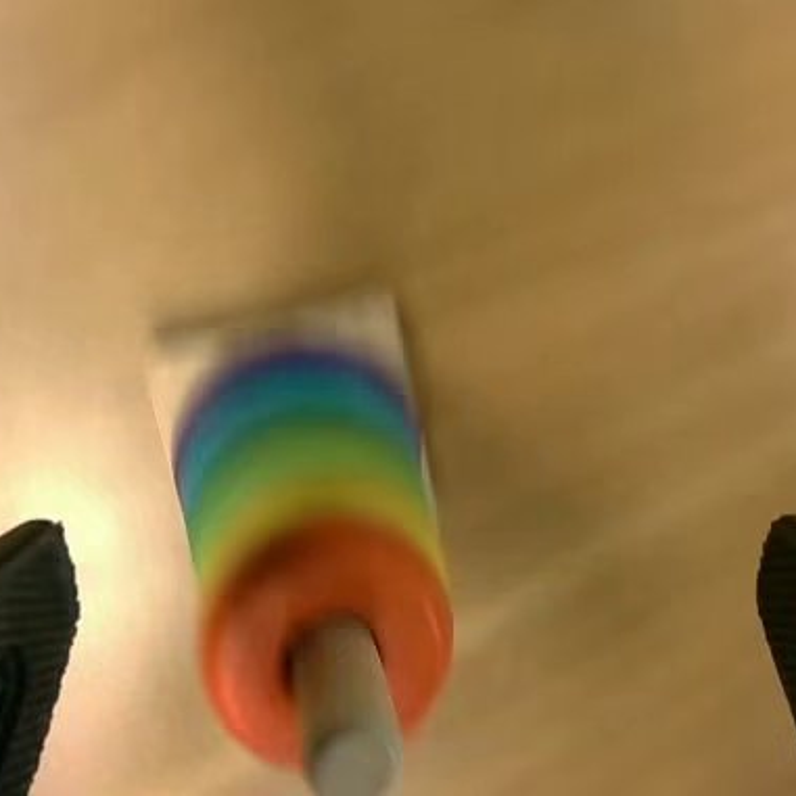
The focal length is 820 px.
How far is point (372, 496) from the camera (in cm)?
17.3
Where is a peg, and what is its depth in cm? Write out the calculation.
Location: (345, 713)
Edges: (299, 715), (392, 703)
Apparent size = √((392 - 299)² + (715 - 703)²) = 94 px
Actual size ≈ 1.4 cm
Distance from the camera = focal length · actual size / apparent size = 820 · 1.4 / 94 = 12.2 cm
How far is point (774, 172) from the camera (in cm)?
32.1
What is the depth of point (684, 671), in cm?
33.1
